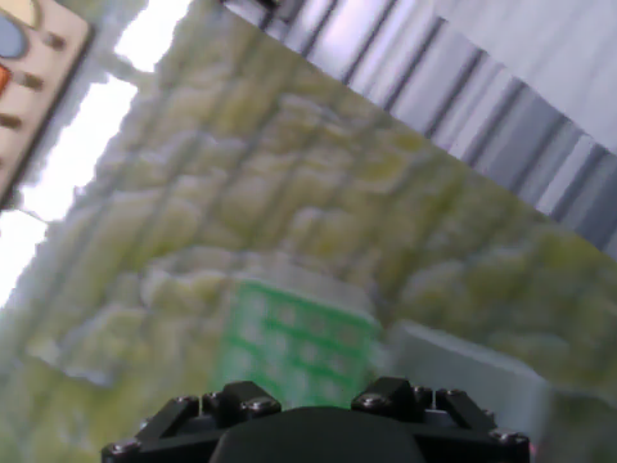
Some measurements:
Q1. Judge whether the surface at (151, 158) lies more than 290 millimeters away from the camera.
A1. Yes.

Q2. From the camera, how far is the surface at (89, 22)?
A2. ~48.6 centimeters.

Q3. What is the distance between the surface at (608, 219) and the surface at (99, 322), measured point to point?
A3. ~42.1 centimeters.

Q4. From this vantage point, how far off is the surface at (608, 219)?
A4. ~44.6 centimeters.

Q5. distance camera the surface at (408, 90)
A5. ~46.1 centimeters.

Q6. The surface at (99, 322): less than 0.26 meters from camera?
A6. No.

